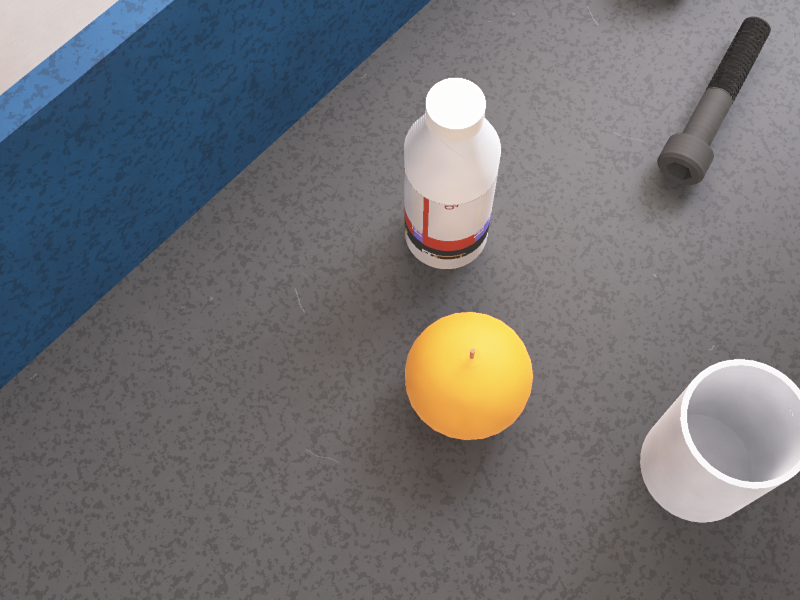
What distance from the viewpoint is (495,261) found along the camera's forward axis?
0.64 metres

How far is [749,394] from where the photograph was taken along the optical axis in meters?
0.54

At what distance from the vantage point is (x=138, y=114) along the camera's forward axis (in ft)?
1.75

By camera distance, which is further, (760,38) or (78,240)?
(760,38)

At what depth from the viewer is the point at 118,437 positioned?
0.59 metres

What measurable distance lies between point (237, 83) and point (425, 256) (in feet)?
0.50

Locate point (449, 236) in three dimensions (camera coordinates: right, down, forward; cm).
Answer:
(2.9, -3.7, 58.9)

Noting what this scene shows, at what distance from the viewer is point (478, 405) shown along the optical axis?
21.24 inches

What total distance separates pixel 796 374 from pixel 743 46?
0.22 metres

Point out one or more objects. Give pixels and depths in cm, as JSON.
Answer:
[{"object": "bolt", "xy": [713, 107], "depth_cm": 64.6}]

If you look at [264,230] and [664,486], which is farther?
[264,230]

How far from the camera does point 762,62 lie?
689mm

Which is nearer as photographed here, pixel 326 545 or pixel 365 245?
pixel 326 545

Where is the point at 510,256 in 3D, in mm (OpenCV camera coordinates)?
(69, -27, 636)

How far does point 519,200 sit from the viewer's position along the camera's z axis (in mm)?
651

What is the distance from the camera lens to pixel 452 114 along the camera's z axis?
505 mm

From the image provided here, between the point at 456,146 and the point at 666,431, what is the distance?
18.4 cm

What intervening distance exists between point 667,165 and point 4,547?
459 millimetres
